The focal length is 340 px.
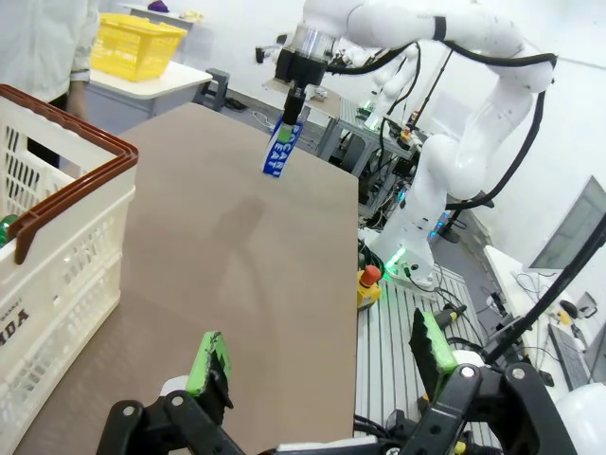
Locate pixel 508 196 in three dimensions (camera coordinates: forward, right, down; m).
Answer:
(3.330, 2.276, -0.401)

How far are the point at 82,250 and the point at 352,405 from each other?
1.191 ft

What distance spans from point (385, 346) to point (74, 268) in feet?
2.095

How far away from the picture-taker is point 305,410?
0.375 meters

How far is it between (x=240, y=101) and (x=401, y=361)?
3.908m

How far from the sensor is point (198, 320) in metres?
0.416

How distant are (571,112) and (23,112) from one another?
4.029 meters

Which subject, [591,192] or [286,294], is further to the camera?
[591,192]

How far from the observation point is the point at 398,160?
2.547 metres

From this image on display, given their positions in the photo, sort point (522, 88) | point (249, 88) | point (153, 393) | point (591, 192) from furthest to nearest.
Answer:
point (249, 88), point (591, 192), point (522, 88), point (153, 393)

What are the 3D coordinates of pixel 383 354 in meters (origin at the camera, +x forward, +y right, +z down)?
(0.691, 0.169, 0.259)

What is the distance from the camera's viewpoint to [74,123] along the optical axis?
0.897 ft

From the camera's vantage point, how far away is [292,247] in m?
0.625

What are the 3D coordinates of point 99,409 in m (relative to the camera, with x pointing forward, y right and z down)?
(0.269, -0.205, 0.177)

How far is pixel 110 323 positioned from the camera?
351 millimetres

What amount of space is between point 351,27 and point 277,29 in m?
3.625

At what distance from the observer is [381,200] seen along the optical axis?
276.1cm

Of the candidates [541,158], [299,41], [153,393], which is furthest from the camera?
[541,158]

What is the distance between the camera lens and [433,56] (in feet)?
11.039

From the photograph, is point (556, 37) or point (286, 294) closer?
point (286, 294)

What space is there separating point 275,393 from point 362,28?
592mm

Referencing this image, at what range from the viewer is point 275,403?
0.369 meters
